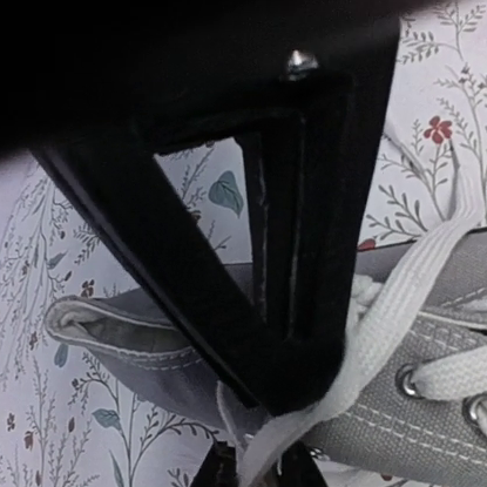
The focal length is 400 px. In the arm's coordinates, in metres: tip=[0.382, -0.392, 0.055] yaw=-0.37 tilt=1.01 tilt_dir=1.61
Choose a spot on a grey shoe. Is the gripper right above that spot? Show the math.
Grey shoe: at (398, 431)
Where the gripper would land: (335, 448)
Error right in the picture ≈ 0.036 m
Error up in the picture ≈ 0.005 m
Picture right, in the arm's axes = (cos(yaw), sin(yaw)) = (cos(-0.37), sin(-0.37)) = (0.932, -0.362)
Picture up, in the arm's axes = (-sin(yaw), cos(yaw)) = (0.362, 0.932)
Move = error right × picture right + error up × picture up = 0.036 × (0.932, -0.362) + 0.005 × (0.362, 0.932) = (0.035, -0.008) m
Target = tip + move = (0.382, -0.392) + (0.035, -0.008) = (0.417, -0.400) m
Distance to move = √(0.035² + (-0.008)²) = 0.036 m
Lined up (within 0.02 m)? 0.036 ≥ 0.02, so no
